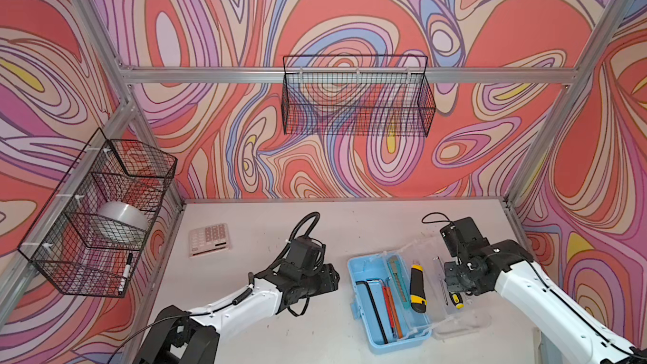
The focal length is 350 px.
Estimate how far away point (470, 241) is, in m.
0.643
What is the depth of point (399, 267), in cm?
96.3
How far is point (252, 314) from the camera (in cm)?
58.5
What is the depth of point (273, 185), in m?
1.231
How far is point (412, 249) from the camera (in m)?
0.968
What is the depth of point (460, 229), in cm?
65.0
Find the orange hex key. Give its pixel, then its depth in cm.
(397, 321), 93.4 cm
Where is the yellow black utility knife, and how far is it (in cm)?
(418, 303), 88.1 cm
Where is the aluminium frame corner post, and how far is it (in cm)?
(545, 146), 108.9 cm
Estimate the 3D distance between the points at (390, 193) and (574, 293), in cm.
63.2
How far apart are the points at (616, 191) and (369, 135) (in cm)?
65.2
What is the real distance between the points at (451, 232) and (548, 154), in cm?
66.1
